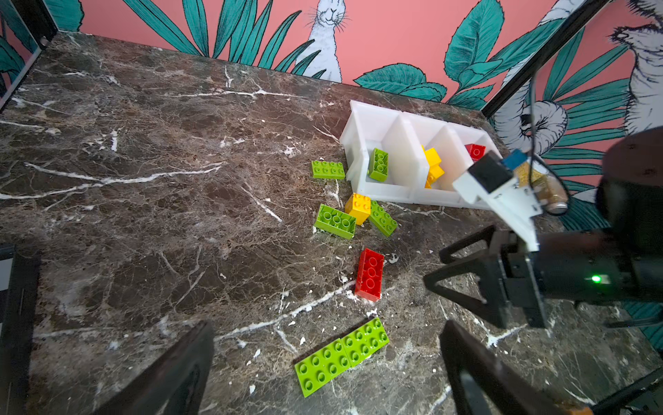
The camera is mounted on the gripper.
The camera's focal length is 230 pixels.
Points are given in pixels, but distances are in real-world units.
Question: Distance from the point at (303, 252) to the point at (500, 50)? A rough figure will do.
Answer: roughly 81 centimetres

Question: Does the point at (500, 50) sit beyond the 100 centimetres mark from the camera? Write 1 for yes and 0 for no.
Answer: 0

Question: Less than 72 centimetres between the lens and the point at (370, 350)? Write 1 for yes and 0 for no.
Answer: 1

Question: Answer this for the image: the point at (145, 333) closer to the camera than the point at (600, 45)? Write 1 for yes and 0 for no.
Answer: 1

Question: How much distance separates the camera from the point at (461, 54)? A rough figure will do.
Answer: roughly 67 centimetres

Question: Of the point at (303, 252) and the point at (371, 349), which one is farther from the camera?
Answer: the point at (303, 252)

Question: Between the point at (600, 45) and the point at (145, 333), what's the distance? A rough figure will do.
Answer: roughly 109 centimetres

